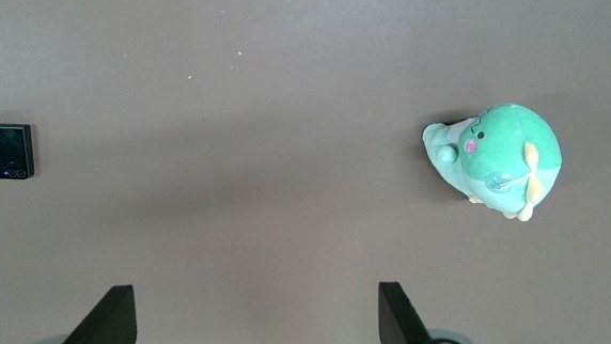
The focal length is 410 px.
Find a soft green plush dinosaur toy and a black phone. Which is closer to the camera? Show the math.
Soft green plush dinosaur toy: pixel (499, 155), depth: about 44.1 cm
Black phone: pixel (5, 143), depth: about 61.7 cm
Comparison: 44.1 < 61.7
Answer: soft green plush dinosaur toy
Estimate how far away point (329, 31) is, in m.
0.582
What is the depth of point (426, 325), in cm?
67.4
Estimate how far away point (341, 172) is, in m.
0.624
